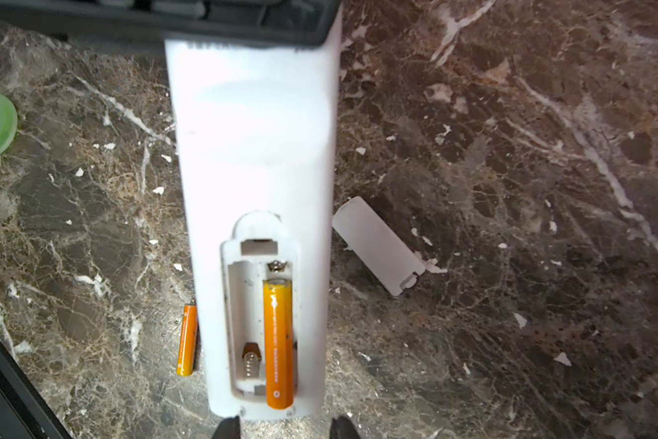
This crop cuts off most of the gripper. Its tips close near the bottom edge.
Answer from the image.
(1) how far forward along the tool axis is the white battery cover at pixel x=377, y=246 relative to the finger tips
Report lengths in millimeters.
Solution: 121 millimeters
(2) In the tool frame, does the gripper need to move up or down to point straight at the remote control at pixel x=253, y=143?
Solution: up
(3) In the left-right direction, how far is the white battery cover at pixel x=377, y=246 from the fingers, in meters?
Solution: 0.061 meters right
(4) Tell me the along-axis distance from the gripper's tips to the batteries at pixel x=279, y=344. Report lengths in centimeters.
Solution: 2.8 centimeters
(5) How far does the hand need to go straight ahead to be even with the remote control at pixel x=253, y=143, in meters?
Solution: 0.038 meters
